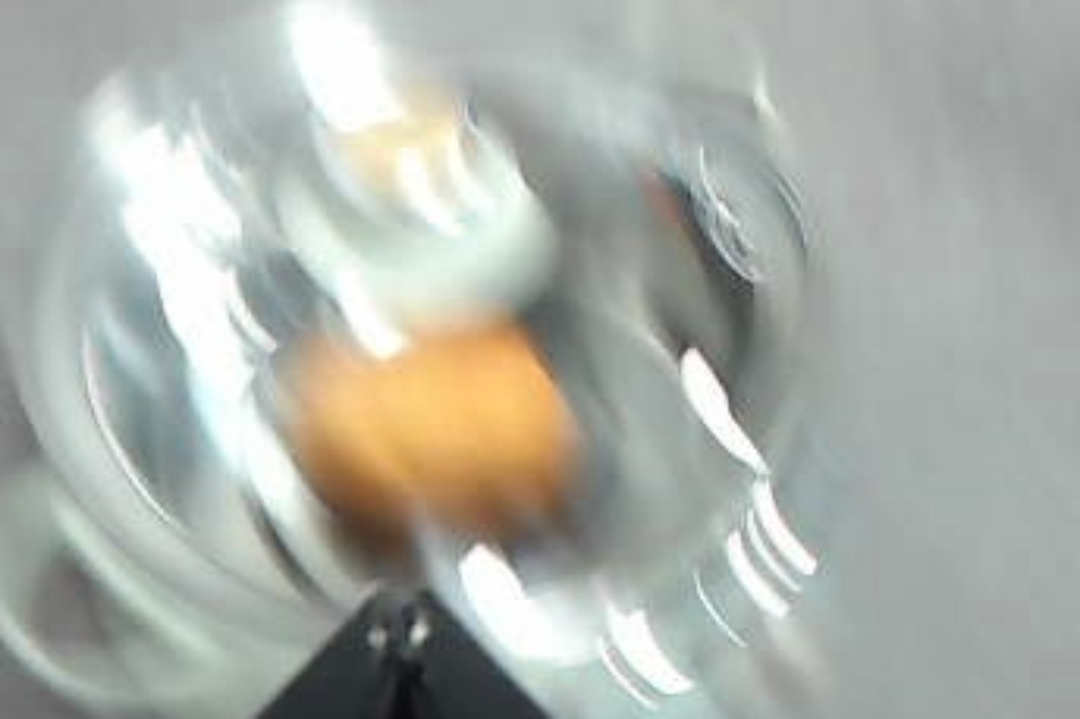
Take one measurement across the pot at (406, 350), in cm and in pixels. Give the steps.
Actual size ≈ 22.9 cm
Opposite edges: (10, 362), (814, 362)
Apparent size = 814 − 10 = 804 px
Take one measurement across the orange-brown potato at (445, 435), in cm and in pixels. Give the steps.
Actual size ≈ 9.2 cm
Opposite edges: (295, 456), (575, 418)
Apparent size = √((575 − 295)² + (456 − 418)²) = 283 px
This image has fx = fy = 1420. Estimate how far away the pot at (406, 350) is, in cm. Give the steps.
Depth = focal length × actual size / apparent size = 1420 × 22.9 / 804 = 40.4 cm
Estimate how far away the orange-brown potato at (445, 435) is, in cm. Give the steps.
Depth = focal length × actual size / apparent size = 1420 × 9.2 / 283 = 46.2 cm
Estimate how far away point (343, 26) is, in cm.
47.8
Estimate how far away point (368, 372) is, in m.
0.44
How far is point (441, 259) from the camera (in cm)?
38.3
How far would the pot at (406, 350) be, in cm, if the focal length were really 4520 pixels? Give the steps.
Depth = focal length × actual size / apparent size = 4520 × 22.9 / 804 = 128.7 cm
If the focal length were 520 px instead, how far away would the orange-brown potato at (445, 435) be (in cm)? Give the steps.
Depth = focal length × actual size / apparent size = 520 × 9.2 / 283 = 16.9 cm
